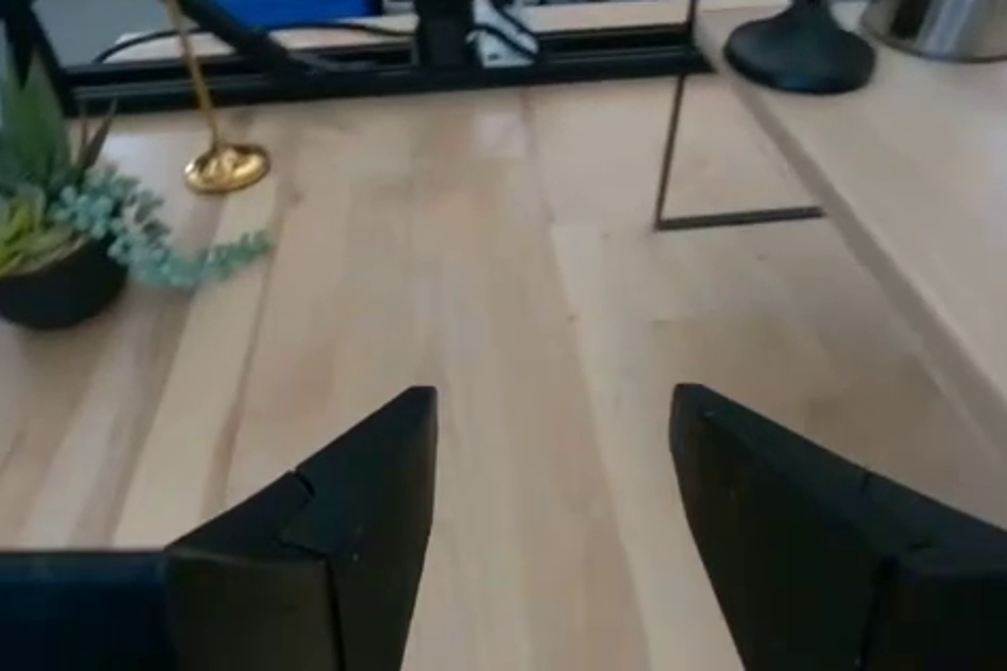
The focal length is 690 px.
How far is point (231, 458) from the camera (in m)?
0.352
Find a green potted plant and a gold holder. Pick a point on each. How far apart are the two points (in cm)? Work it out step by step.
Green potted plant: at (64, 231), depth ≈ 38.8 cm
Gold holder: at (233, 165), depth ≈ 54.3 cm
Difference in the image plane ≈ 7.8 cm
Depth difference = 54.3 − 38.8 = 15.5 cm
Total distance = √(difference in the image plane² + depth difference²) = √(7.8² + 15.5²) = 17.4 cm
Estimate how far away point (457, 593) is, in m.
0.297
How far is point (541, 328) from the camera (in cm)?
41.1
